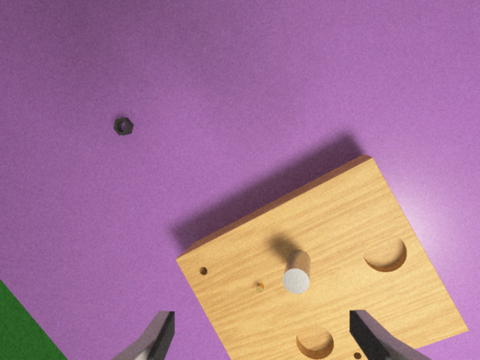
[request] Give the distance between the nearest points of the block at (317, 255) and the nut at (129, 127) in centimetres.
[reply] 15 centimeters.
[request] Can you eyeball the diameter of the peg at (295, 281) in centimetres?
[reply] 2 centimeters.
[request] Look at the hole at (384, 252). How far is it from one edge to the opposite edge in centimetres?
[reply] 4 centimeters.
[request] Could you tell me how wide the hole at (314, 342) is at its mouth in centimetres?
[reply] 4 centimeters.
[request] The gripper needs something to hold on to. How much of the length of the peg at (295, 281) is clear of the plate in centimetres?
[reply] 5 centimeters.
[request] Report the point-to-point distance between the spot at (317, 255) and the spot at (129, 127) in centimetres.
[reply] 26 centimeters.
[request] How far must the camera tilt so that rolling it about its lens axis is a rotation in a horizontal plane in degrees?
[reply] 15°.
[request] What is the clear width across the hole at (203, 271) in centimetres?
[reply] 1 centimeter.
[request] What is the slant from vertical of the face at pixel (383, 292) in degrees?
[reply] 90°.
